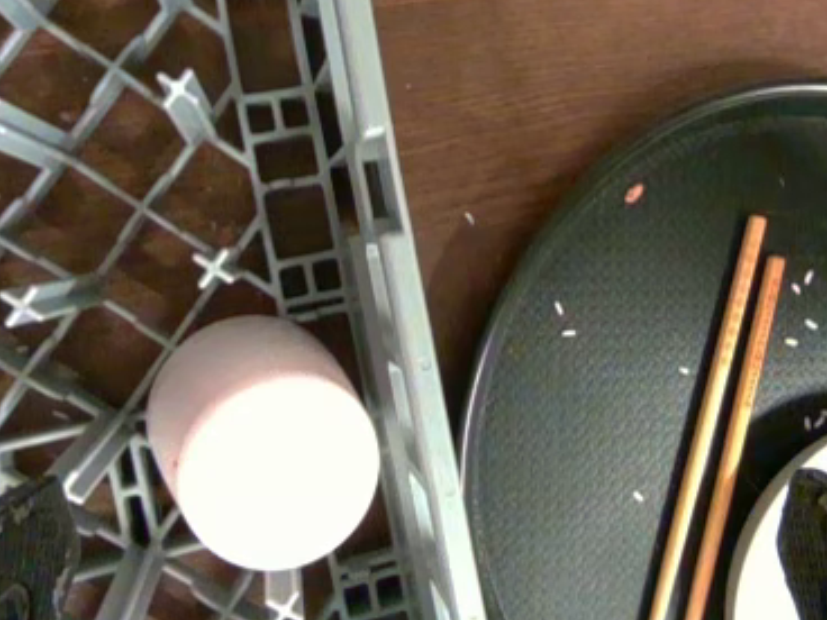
Prompt: Of the right or left border of the picture, which does the pink cup sit nearer to?
Response: left

Prompt: Is the strip of image to the left of the pink cup narrower than the strip to its right?
Response: yes

Prompt: Suppose two copies of the round tray near (612, 367) slid sideways at the same speed in opposite directions. Which way, right or left, is the one that exits the photo last going?
Response: left

